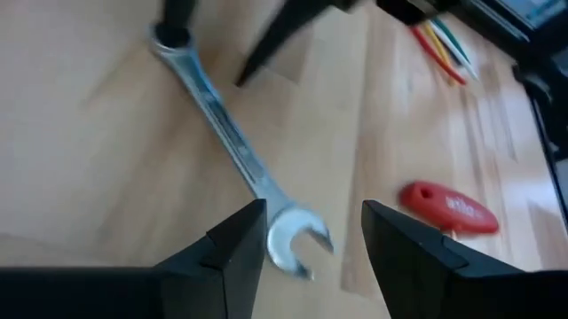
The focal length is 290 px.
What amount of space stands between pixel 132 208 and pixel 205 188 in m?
0.030

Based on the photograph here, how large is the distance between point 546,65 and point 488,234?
1.002 feet

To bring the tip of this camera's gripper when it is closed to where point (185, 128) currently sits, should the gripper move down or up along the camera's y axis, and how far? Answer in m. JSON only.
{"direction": "up", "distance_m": 0.035}

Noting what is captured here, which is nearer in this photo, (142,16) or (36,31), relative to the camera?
(36,31)

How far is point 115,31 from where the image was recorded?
139mm

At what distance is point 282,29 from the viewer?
13.4 centimetres

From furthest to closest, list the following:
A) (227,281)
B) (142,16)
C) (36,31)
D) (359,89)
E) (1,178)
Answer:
(359,89)
(142,16)
(36,31)
(1,178)
(227,281)

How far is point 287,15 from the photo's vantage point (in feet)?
0.431

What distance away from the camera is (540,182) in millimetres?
269

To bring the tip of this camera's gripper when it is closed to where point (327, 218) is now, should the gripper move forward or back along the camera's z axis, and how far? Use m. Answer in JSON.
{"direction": "forward", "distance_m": 0.043}

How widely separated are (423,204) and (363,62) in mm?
115

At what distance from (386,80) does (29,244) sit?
22.8cm

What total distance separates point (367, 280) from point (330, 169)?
0.062 m

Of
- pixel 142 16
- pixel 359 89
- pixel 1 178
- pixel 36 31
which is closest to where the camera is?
pixel 1 178

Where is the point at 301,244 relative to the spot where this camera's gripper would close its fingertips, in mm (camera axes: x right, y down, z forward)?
(-3, 21, 30)

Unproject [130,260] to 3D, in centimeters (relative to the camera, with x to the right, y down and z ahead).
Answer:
(-5.9, 3.7, 10.7)

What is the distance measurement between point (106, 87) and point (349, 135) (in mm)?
134

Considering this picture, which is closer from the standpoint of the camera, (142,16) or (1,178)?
(1,178)

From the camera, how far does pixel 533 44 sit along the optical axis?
1.130 feet

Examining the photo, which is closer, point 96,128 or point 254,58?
point 96,128

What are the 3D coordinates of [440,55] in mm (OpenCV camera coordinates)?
(149, -104, 276)

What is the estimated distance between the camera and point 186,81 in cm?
14.3

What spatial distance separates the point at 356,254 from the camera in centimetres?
15.2

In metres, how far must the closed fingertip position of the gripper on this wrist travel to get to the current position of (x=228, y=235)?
0.043

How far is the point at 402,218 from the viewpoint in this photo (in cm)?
8.5

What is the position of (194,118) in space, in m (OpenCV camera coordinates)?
(-0.045, -0.022, 0.140)

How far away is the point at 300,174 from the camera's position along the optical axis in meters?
0.155
